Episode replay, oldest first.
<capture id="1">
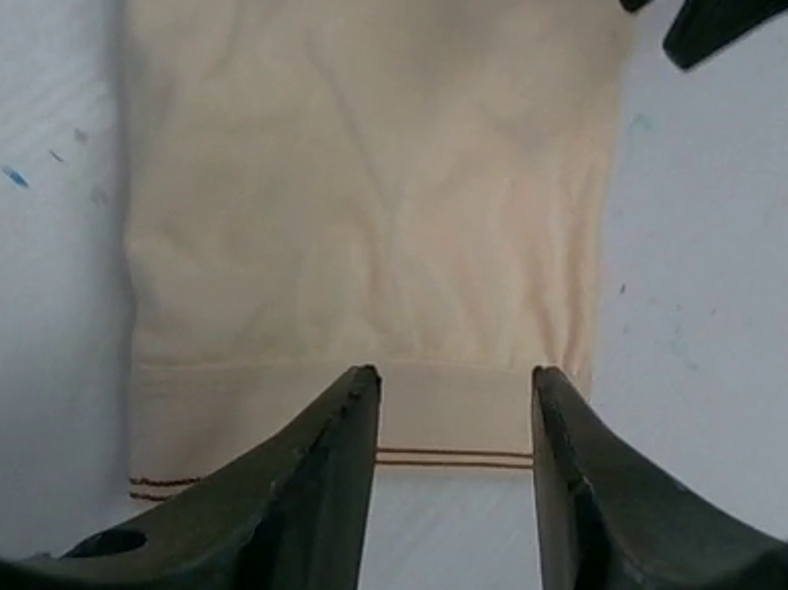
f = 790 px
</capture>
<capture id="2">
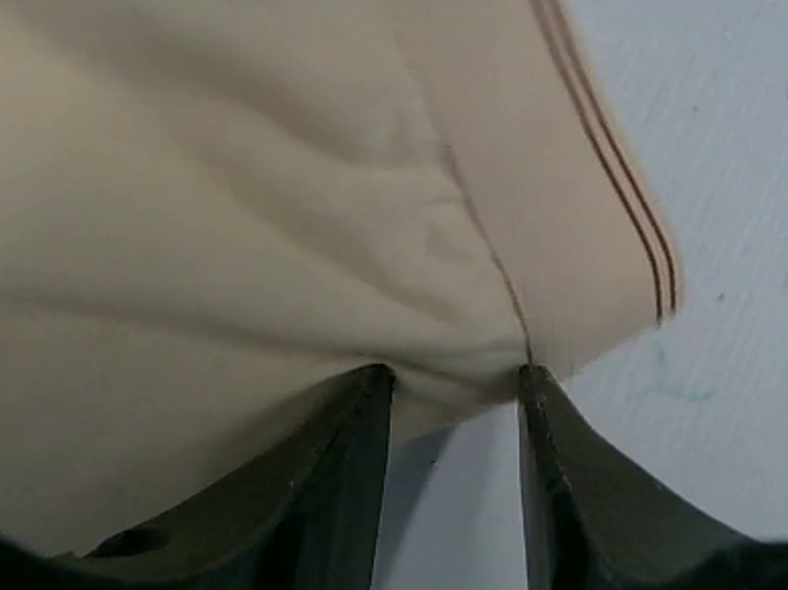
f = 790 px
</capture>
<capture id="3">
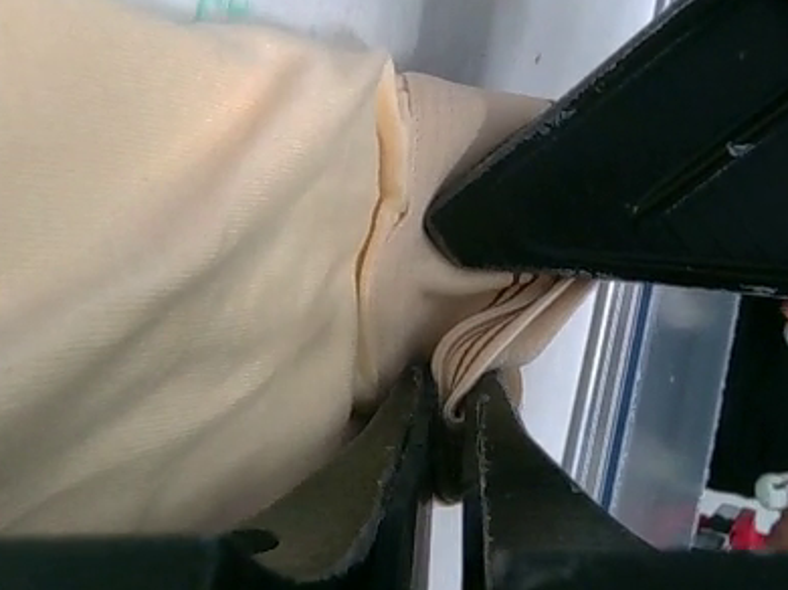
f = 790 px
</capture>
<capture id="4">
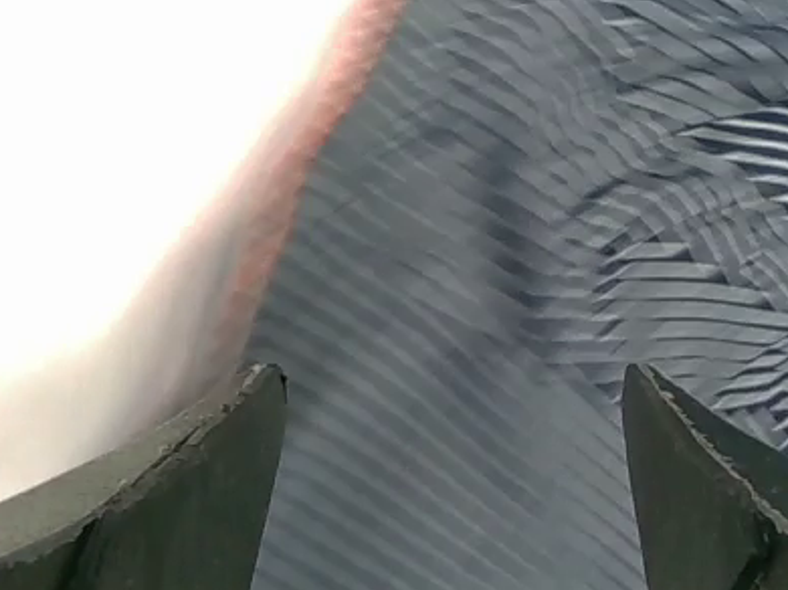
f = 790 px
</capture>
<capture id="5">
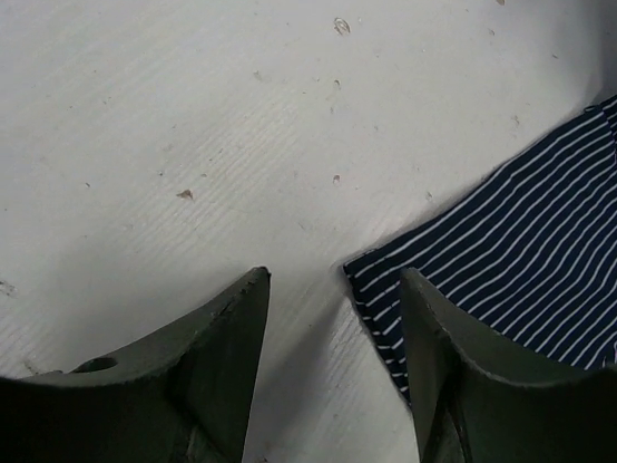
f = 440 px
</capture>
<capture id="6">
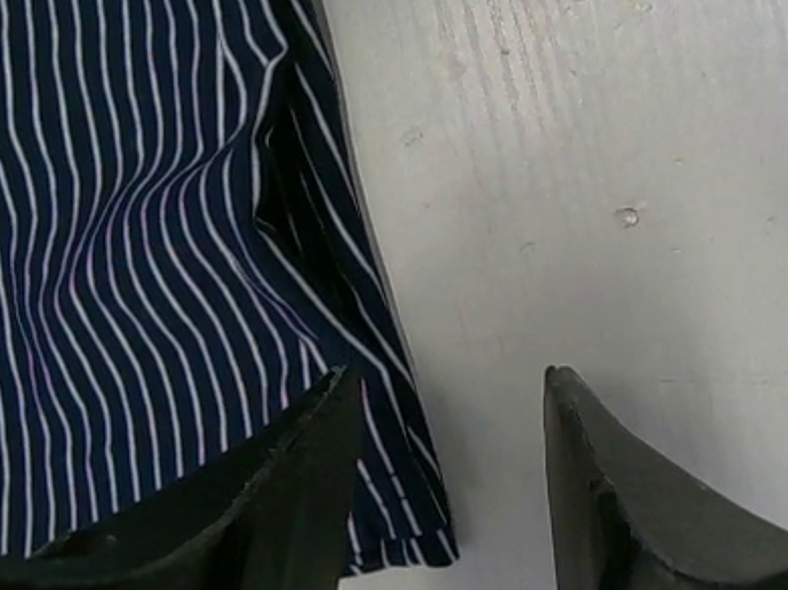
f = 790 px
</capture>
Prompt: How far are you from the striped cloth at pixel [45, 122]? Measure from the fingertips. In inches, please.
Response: about 4.5 in

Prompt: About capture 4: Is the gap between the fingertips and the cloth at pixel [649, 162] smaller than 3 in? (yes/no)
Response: no

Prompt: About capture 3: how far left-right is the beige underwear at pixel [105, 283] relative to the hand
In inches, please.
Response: 1.3 in left

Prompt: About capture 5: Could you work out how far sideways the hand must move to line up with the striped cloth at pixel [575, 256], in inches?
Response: 4.8 in right

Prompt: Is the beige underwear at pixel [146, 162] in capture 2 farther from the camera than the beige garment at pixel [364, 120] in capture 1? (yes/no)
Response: no

